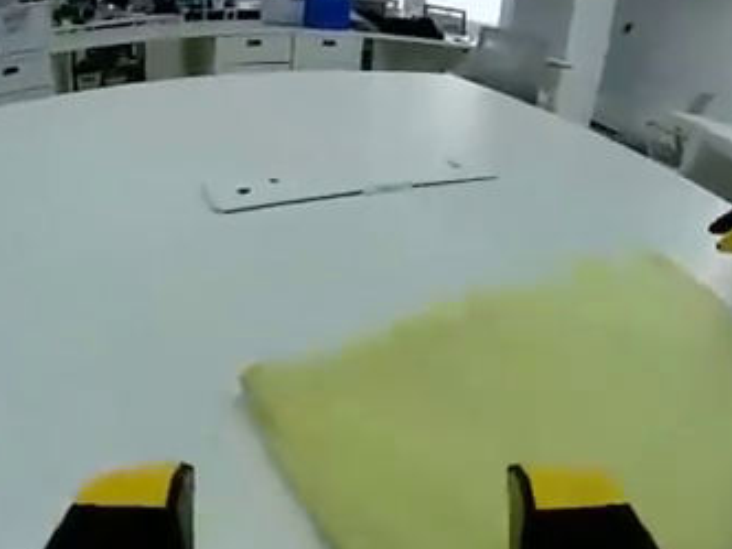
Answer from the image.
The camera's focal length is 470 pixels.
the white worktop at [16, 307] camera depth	0.22 m.
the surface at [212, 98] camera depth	0.66 m.
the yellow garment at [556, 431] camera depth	0.19 m.
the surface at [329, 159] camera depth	0.45 m.
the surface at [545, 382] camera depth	0.22 m.
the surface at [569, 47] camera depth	3.63 m.
